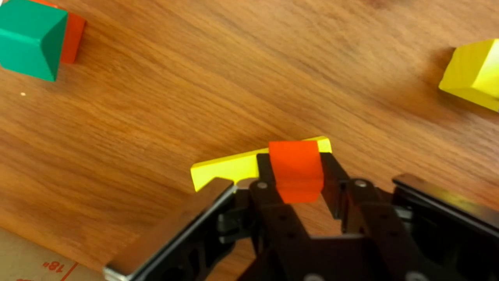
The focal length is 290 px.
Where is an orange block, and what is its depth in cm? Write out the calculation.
Pixel: (295, 155)
Opposite edges: (292, 141), (302, 202)
Span in the image = sqrt((302 - 292)^2 + (202 - 141)^2) = 62 px
Real span: about 3.5 cm
Depth = focal length * real span / span in the image = 290 * 3.5 / 62 = 16.4 cm
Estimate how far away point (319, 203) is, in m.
0.21
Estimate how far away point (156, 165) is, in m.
0.20
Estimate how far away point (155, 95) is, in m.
0.19
